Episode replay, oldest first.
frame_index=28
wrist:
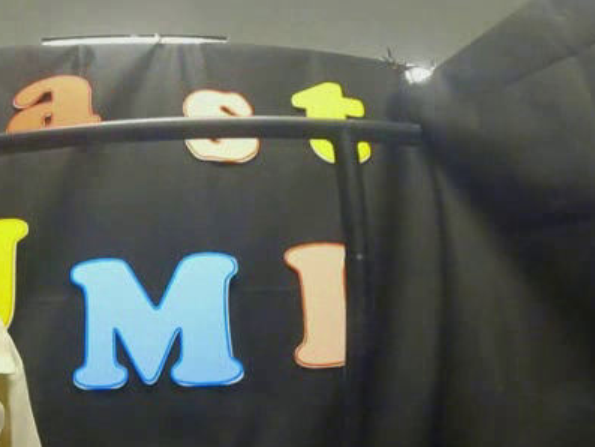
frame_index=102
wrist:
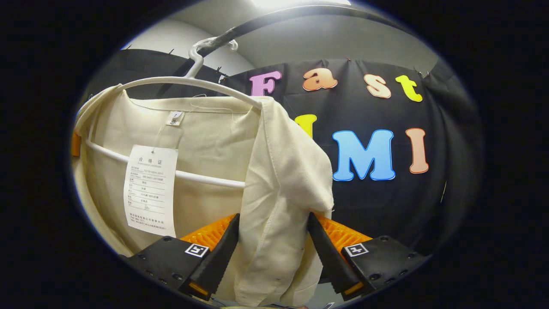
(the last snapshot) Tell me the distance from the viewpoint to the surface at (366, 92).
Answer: about 58.1 centimeters
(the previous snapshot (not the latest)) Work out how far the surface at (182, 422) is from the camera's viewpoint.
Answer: about 81.2 centimeters
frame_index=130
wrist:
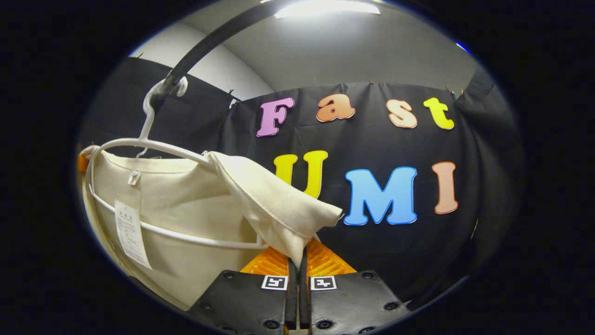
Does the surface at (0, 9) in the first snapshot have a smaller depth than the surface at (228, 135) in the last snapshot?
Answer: no
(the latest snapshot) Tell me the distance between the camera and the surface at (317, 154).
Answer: about 71.7 centimeters
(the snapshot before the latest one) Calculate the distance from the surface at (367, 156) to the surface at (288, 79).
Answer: about 73.3 centimeters
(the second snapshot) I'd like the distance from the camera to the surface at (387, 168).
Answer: about 50.3 centimeters
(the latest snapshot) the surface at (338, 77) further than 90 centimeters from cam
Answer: yes
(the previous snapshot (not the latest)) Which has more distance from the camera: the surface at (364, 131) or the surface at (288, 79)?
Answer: the surface at (288, 79)
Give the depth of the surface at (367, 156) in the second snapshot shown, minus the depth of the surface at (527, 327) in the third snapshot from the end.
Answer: -27.4 centimeters
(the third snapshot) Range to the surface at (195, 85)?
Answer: about 78.0 centimeters
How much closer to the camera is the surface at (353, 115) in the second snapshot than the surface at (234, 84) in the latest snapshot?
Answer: 85.1 centimeters
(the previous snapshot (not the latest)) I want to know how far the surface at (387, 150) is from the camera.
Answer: about 51.1 centimeters
